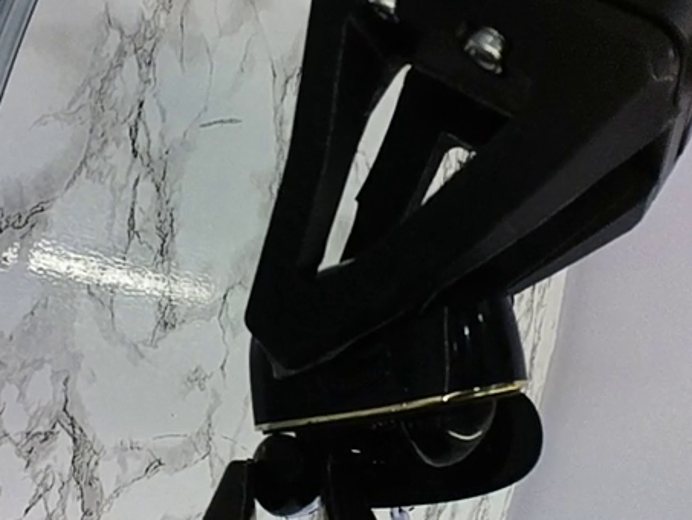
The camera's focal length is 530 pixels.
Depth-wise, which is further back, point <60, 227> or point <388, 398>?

Point <60, 227>.

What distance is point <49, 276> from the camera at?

22.7 cm.

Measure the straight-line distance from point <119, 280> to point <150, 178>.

5.6 cm.

